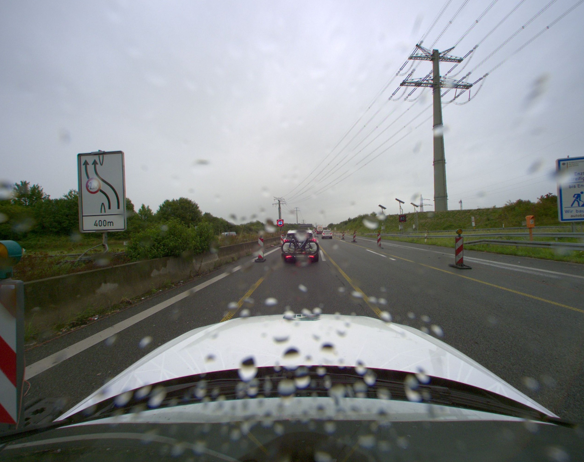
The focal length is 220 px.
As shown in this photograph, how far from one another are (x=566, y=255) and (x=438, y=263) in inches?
241

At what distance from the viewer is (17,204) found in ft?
143

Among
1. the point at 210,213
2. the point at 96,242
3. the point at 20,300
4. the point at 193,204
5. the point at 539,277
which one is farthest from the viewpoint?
the point at 210,213

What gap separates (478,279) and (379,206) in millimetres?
42314

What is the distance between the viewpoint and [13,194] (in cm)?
4341

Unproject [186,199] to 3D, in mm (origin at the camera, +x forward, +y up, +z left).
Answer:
(66615, 9014, 31065)

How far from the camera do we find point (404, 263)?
9.68m

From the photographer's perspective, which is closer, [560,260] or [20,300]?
[20,300]

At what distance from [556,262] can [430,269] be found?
5891 millimetres

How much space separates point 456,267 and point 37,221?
217 ft

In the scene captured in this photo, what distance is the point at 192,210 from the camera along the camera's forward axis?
66.0 meters

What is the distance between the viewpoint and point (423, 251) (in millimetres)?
14867

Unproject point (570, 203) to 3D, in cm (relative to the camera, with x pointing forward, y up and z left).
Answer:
(1429, 183, -1841)

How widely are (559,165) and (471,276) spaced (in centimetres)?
1553

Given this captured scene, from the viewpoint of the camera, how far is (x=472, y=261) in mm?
9823

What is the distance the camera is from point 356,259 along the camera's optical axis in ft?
37.2

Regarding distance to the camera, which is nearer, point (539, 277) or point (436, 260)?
point (539, 277)

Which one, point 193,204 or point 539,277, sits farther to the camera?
point 193,204

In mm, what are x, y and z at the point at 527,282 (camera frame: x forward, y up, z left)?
(5879, -1373, -6351)

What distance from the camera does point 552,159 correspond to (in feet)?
47.9

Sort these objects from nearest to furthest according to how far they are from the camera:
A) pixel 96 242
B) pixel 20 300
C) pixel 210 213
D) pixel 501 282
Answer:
pixel 20 300
pixel 501 282
pixel 96 242
pixel 210 213

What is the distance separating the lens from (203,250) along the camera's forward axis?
8.52 metres

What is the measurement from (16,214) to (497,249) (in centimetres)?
6623
